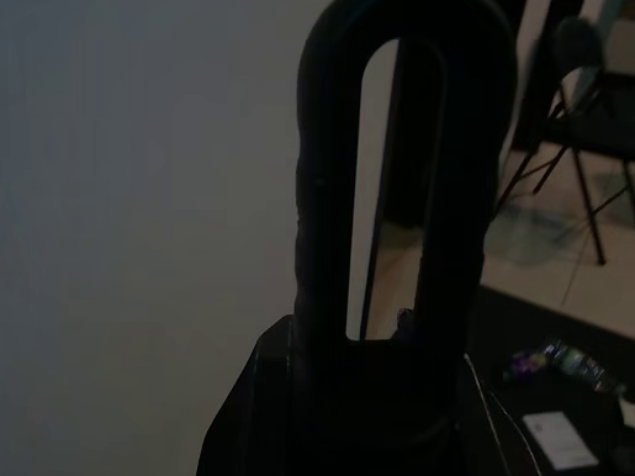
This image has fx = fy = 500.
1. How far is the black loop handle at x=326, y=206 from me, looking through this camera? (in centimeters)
Depth: 6.4 cm.
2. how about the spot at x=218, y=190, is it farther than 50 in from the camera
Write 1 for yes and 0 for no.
0
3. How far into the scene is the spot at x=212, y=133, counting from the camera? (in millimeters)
I'd estimate 457 mm.
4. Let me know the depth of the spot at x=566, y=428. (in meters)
About 0.991 m from the camera.
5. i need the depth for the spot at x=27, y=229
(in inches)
Somewhere near 13.2 in.
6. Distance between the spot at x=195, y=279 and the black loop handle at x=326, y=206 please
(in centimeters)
I'd say 46.4 cm.
